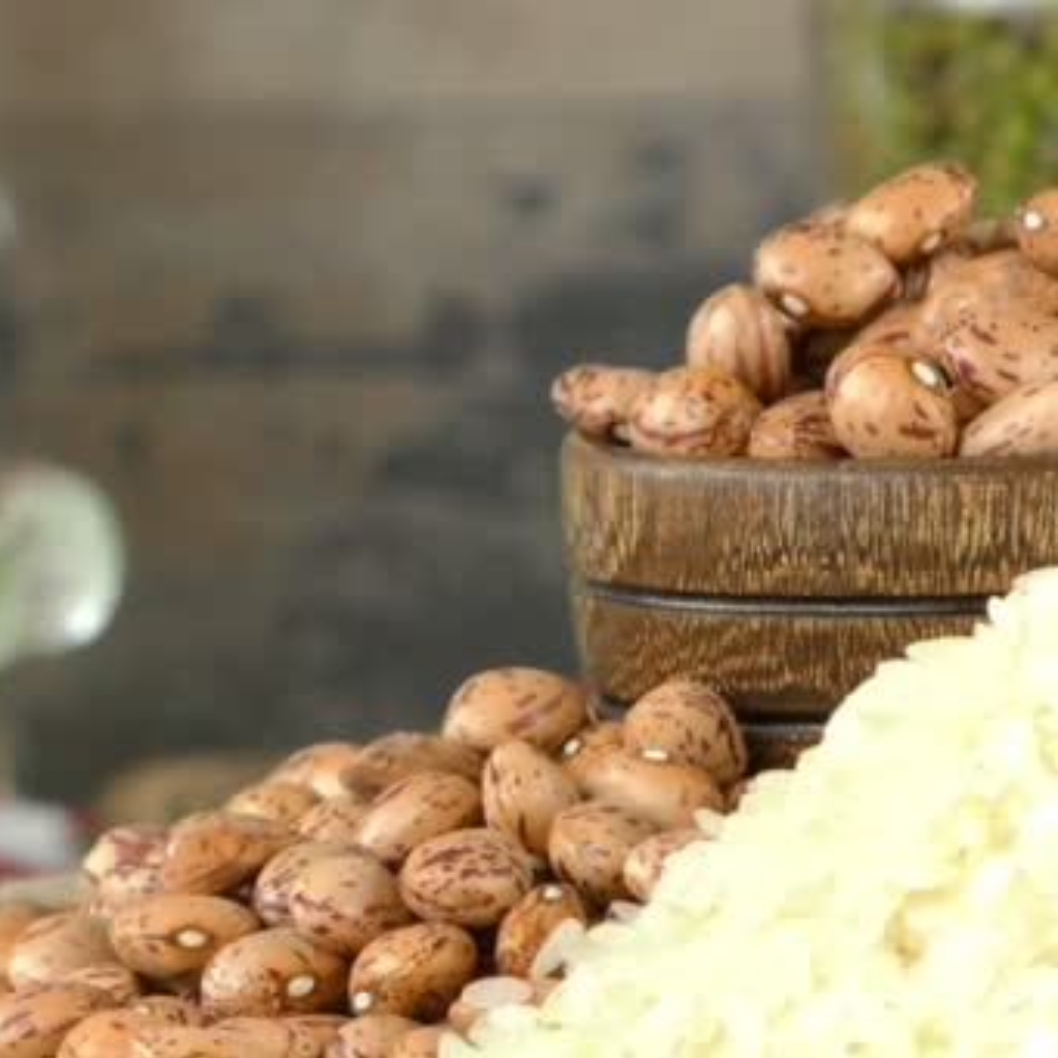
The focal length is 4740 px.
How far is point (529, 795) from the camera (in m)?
0.43
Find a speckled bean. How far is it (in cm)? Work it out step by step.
Location: (175, 932)
Edge pixels: (110, 941), (255, 919)
Span in the image = √((255 − 110)² + (941 − 919)²) = 147 px
Actual span ≈ 1.4 cm
Distance = focal length × actual span ÷ span in the image = 4740 × 1.4 ÷ 147 = 45.1 cm
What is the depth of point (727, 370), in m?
0.45
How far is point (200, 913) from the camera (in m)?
0.43
